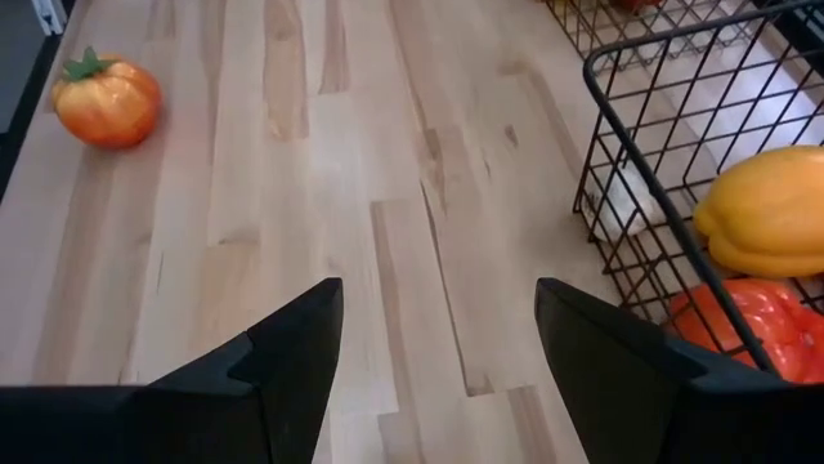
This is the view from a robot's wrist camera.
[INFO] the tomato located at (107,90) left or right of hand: left
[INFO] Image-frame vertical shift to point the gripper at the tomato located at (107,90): up
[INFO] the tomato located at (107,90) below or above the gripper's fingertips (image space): above
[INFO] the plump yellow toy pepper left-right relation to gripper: right
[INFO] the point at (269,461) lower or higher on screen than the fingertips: lower
